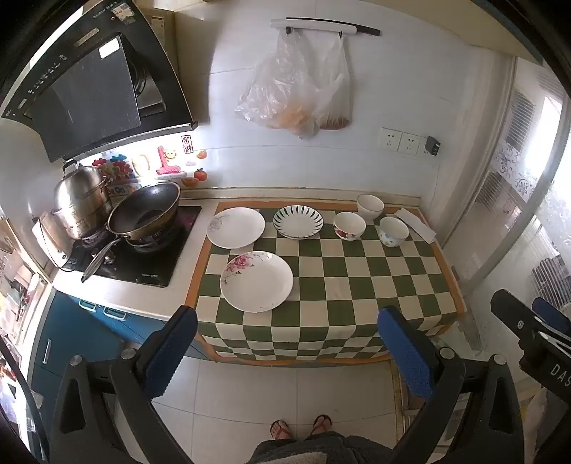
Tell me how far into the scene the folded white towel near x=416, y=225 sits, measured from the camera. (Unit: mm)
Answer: About 803 millimetres.
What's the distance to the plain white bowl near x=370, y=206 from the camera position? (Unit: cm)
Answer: About 85.2 centimetres.
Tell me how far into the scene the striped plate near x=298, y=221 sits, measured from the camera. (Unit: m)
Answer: About 0.825 metres.
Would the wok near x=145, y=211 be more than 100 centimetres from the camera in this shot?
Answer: No.
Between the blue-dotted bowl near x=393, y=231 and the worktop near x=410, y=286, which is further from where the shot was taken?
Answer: The blue-dotted bowl.
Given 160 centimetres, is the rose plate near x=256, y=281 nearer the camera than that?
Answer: Yes.
